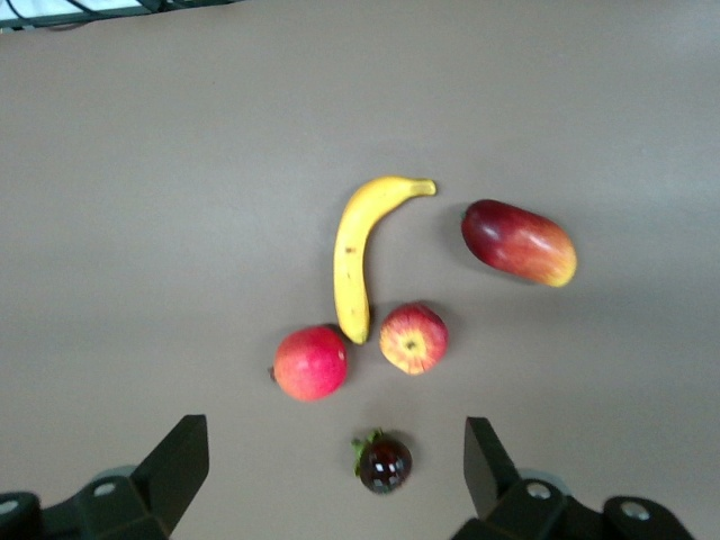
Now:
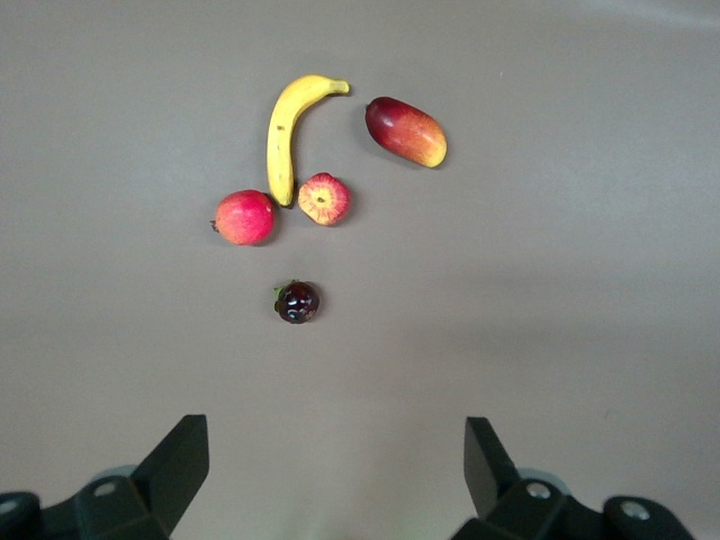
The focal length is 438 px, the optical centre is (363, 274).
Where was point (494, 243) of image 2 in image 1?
[645, 376]
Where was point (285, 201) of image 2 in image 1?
[360, 339]
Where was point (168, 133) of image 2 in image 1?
[208, 256]
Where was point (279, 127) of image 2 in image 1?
[348, 249]
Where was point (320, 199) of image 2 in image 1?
[409, 345]
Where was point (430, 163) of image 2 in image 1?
[554, 283]
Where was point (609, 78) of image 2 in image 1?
out of view
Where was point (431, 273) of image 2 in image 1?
[558, 418]
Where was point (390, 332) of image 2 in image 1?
hidden
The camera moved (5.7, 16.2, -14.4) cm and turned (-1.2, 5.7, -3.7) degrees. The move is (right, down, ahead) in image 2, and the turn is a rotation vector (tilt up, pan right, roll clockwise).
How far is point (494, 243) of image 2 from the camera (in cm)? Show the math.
Same point in image 1: (645, 376)
Lens distortion: small
Corrected for the turn = (645, 376) rotated by (1.2, -5.7, 3.7) degrees = (579, 377)
Shift in y = 377 − 243 = 134 px
Pixels from centre = 377 − 274 = 103 px
Depth = (focal length × move down − pixels from centre × move ahead) / shift = (438 × 16.2 − 103 × (-14.4)) / 134 = (7095.6 − (-1483.2)) / 134 = 8578.8 / 134 = 64.0 cm
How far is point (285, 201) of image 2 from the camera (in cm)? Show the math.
Same point in image 1: (360, 339)
Lens distortion: small
Corrected for the turn = (360, 339) rotated by (1.2, -5.7, 3.7) degrees = (312, 328)
Shift in y = 328 − 201 = 127 px
Pixels from centre = 328 − 274 = 54 px
Depth = (focal length × move down − pixels from centre × move ahead) / shift = (438 × 16.2 − 54 × (-14.4)) / 127 = (7095.6 − (-777.6)) / 127 = 7873.2 / 127 = 62.0 cm
